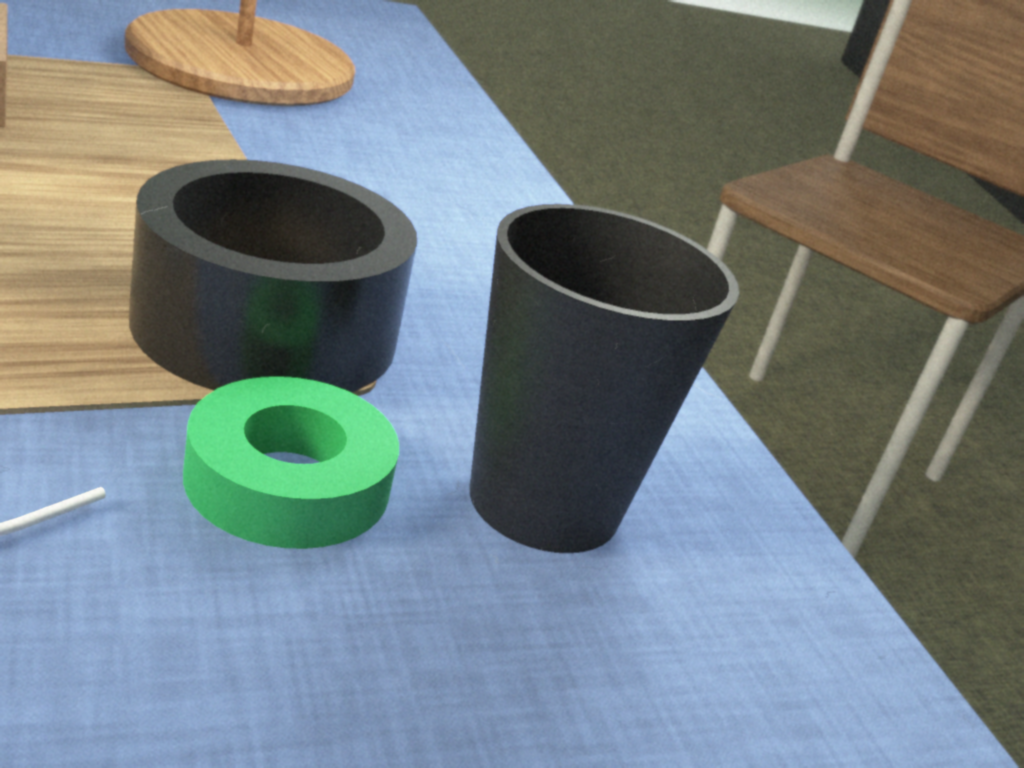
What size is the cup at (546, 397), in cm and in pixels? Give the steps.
Actual span ≈ 11.0 cm
Opposite edges: (483, 519), (640, 218)
Span in the image = √((640 − 483)² + (519 − 218)²) = 339 px
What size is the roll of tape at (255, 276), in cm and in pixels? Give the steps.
Actual span ≈ 9.6 cm
Opposite edges: (132, 268), (408, 286)
Span in the image = √((408 − 132)² + (286 − 268)²) = 277 px
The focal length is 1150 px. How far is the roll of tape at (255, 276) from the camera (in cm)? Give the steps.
Depth = focal length × actual span ÷ span in the image = 1150 × 9.6 ÷ 277 = 39.9 cm
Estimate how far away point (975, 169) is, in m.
1.897
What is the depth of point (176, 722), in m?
0.279
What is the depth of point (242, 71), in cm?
64.9
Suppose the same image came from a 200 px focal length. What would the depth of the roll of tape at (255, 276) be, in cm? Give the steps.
Depth = focal length × actual span ÷ span in the image = 200 × 9.6 ÷ 277 = 6.9 cm
